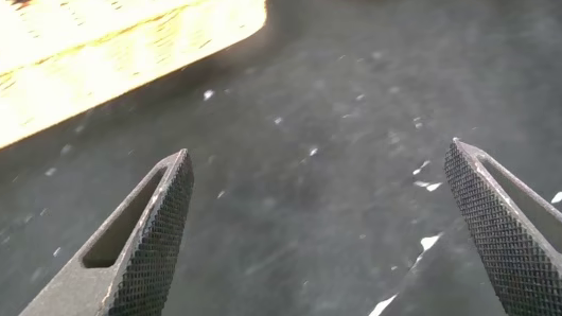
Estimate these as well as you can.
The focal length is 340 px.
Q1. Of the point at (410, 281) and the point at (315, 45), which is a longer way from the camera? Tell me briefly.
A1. Probably the point at (315, 45).

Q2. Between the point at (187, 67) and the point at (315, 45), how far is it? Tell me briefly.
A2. I'd say 11.1 centimetres.

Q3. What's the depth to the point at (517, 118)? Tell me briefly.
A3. The depth is 31.8 centimetres.

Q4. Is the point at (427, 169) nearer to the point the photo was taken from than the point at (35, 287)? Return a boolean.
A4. false

